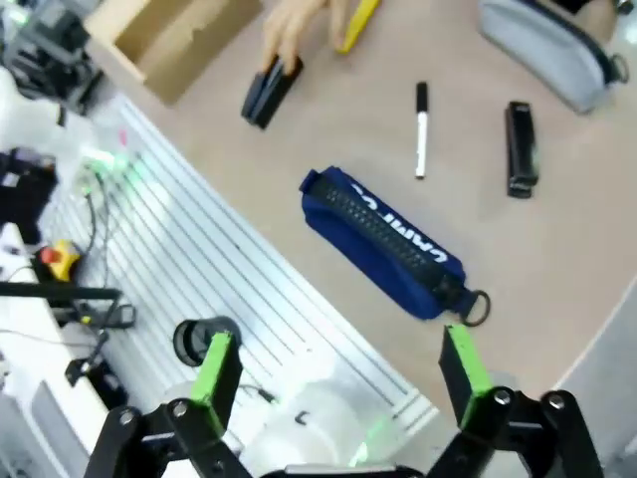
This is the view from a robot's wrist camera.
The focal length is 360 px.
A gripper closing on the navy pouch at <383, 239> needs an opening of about 84 millimeters.
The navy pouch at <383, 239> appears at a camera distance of 362 millimeters.
